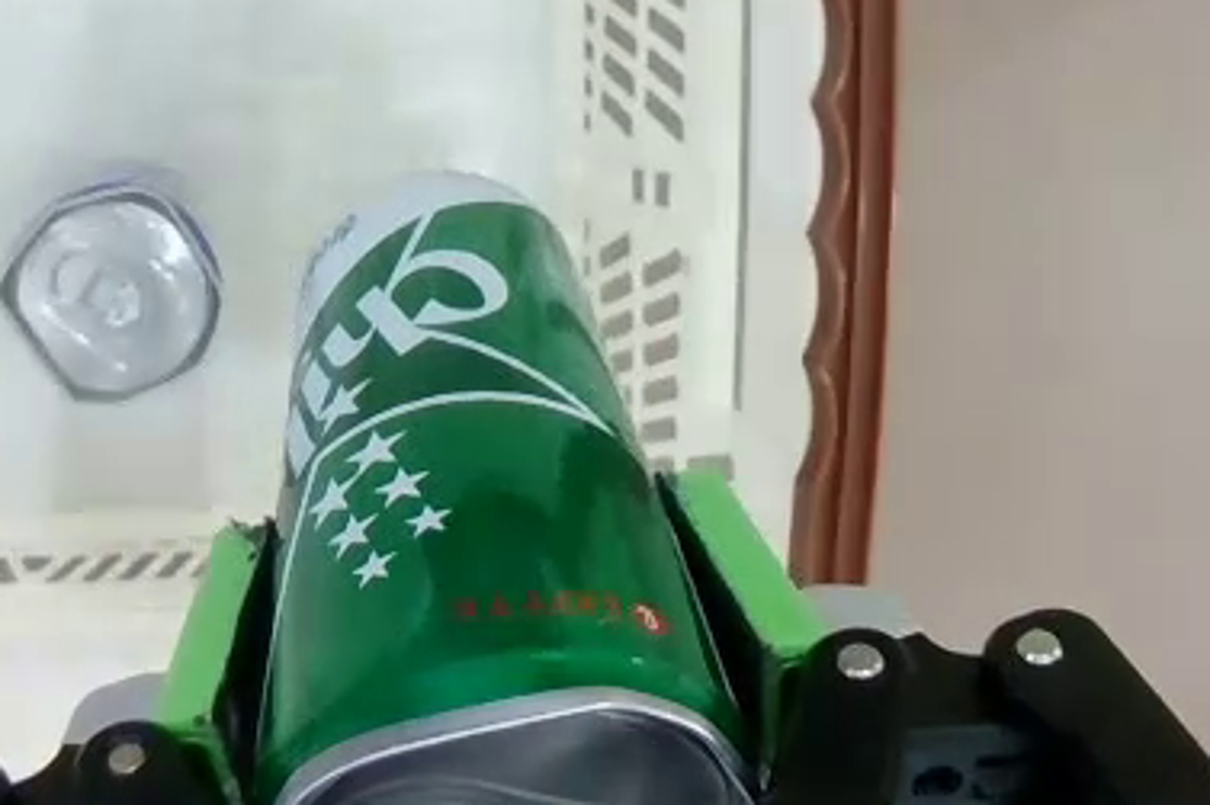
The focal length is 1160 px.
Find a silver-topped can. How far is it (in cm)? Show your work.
Location: (107, 290)
Edges: (59, 202), (174, 376)
Span in the image = √((174 − 59)² + (376 − 202)²) = 209 px
True span ≈ 7.2 cm
Distance = focal length × true span / span in the image = 1160 × 7.2 / 209 = 40.0 cm
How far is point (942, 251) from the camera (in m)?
0.46
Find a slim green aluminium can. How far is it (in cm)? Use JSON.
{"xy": [463, 460], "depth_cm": 13.3}
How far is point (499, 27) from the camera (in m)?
0.41
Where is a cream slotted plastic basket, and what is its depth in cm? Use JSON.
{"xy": [845, 104], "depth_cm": 22.1}
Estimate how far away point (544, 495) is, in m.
0.13
